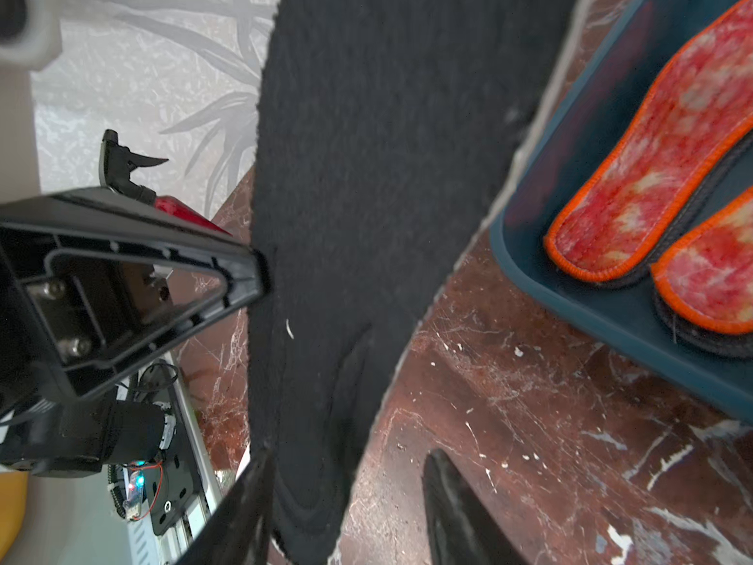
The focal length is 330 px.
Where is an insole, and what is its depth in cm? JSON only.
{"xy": [618, 225], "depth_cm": 22.3}
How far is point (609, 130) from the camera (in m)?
0.249
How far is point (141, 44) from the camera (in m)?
0.469
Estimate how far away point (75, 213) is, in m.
0.107
